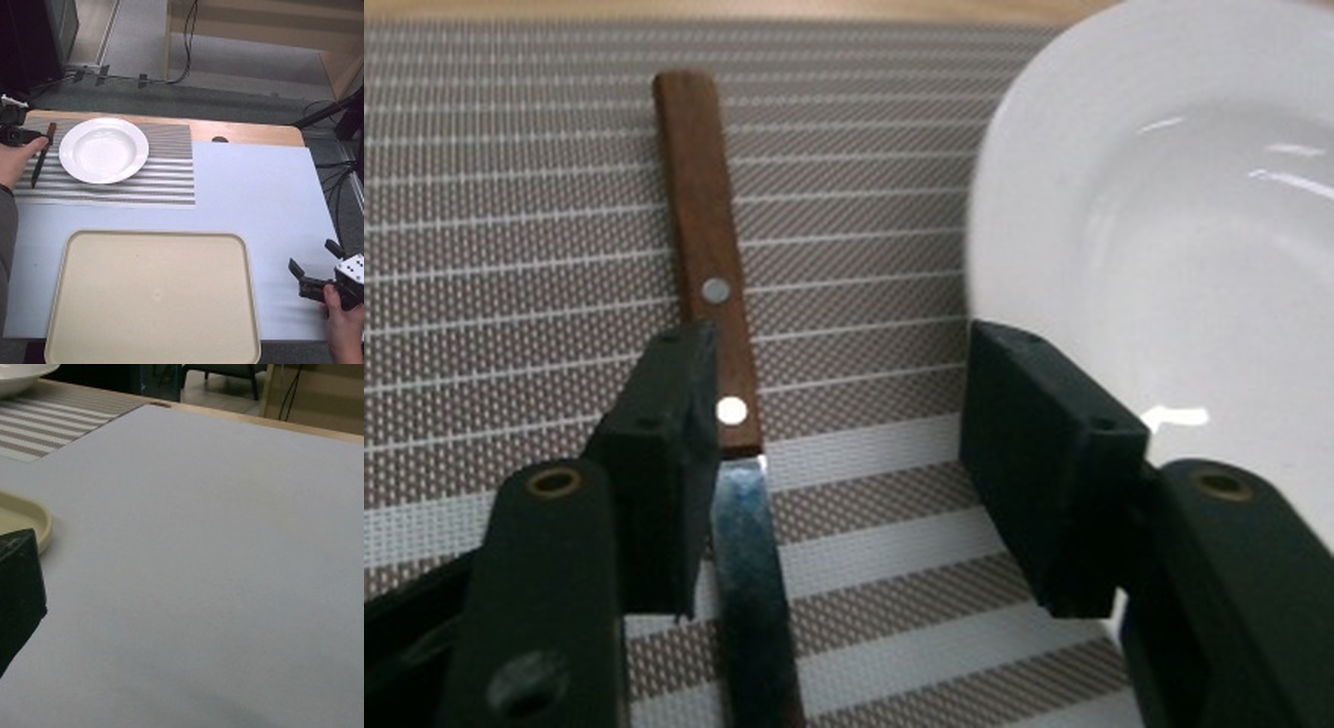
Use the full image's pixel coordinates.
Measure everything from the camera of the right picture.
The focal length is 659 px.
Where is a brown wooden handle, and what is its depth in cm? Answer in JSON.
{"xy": [711, 259], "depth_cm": 15.6}
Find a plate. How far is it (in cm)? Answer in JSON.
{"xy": [1196, 228], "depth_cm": 18.8}
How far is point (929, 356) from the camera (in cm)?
16.8
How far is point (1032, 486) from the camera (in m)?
0.09
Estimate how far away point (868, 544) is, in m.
0.15
